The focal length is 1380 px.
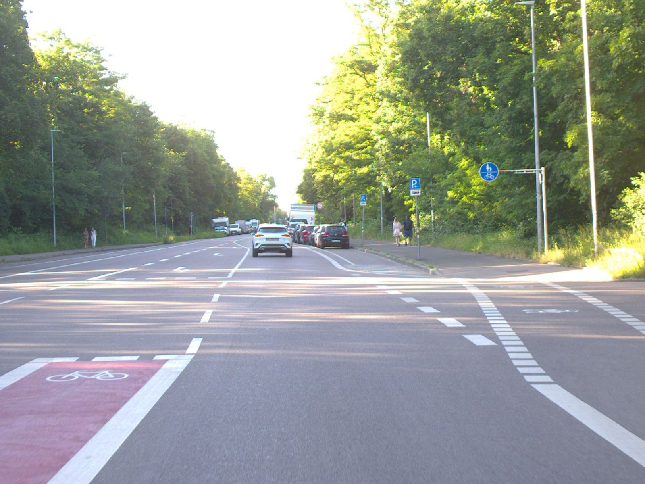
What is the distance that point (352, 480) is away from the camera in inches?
319

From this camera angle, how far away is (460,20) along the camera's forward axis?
167 feet

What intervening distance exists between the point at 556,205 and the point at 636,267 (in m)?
16.6

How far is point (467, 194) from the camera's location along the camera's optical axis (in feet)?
238

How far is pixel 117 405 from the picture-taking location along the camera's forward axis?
1130cm

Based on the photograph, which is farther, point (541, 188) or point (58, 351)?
point (541, 188)

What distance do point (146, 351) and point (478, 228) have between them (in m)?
55.7

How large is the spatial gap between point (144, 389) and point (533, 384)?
3.54 meters

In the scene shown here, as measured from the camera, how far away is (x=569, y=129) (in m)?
49.4

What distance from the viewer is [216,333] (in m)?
18.3

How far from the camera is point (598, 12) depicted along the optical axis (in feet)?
152

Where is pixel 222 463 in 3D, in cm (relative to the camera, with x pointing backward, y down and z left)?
(-862, 137, 62)

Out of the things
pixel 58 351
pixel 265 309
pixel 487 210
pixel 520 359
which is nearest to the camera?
pixel 520 359

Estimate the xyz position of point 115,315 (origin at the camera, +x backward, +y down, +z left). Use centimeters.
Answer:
(-2237, 118, 336)

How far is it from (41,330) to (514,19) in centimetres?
3293

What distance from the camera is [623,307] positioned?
73.4ft

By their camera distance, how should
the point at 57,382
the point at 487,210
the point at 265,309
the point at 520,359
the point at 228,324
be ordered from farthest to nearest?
the point at 487,210 > the point at 265,309 > the point at 228,324 > the point at 520,359 > the point at 57,382

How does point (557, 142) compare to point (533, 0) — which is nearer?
point (533, 0)

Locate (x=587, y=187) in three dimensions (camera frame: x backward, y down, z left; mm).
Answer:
(-50420, -1964, -9667)

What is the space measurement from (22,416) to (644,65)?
120 feet

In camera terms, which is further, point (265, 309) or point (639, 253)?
point (639, 253)

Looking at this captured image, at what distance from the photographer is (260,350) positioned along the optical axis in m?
15.8

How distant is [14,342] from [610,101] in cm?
2960
